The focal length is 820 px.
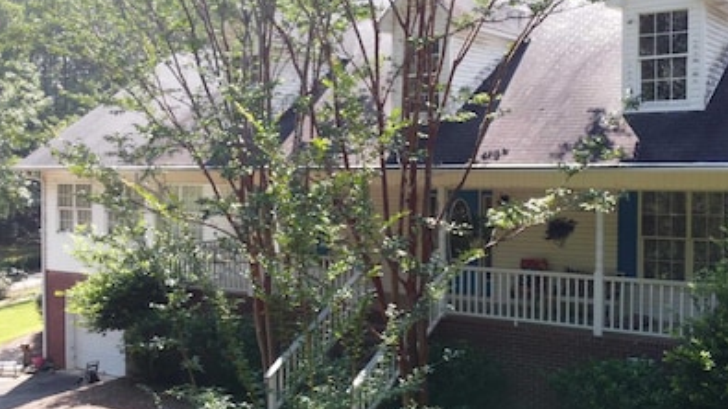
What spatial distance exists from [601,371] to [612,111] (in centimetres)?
420

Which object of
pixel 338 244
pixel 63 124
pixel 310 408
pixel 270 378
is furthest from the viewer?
pixel 63 124

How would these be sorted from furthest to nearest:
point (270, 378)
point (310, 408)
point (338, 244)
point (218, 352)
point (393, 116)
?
point (218, 352), point (270, 378), point (393, 116), point (338, 244), point (310, 408)

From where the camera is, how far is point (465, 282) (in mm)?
13727

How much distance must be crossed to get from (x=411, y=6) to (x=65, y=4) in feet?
18.4

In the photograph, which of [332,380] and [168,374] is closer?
[332,380]

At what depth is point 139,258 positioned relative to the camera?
10.8 m

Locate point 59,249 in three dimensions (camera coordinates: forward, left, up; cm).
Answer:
(2157, 773, -115)

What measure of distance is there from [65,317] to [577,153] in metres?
15.1

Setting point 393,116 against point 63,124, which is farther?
point 63,124

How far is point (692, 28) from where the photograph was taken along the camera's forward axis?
471 inches

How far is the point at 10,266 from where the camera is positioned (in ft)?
117

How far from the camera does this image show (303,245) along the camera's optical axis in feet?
21.5

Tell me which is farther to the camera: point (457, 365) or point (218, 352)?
point (218, 352)

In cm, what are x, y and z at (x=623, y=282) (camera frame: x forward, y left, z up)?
(1172, -375, -113)

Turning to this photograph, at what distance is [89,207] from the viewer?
2087cm

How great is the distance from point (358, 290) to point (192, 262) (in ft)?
14.0

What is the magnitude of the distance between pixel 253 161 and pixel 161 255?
66.8 inches

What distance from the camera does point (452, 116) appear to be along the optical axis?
10909 mm

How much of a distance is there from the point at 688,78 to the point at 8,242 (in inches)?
1527

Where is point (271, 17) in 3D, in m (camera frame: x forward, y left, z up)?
(12.36, 1.37, 2.79)

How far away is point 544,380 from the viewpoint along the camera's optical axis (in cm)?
1223

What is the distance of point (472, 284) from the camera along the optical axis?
1431 cm
